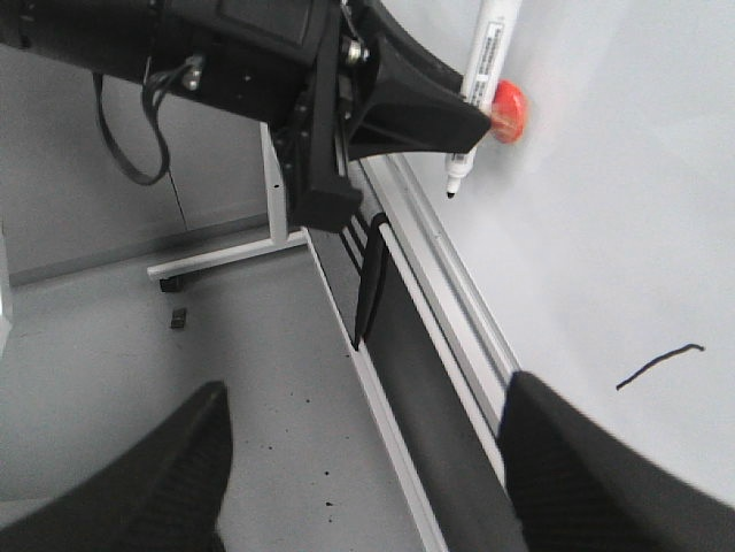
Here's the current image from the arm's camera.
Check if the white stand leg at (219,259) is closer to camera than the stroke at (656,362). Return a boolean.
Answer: false
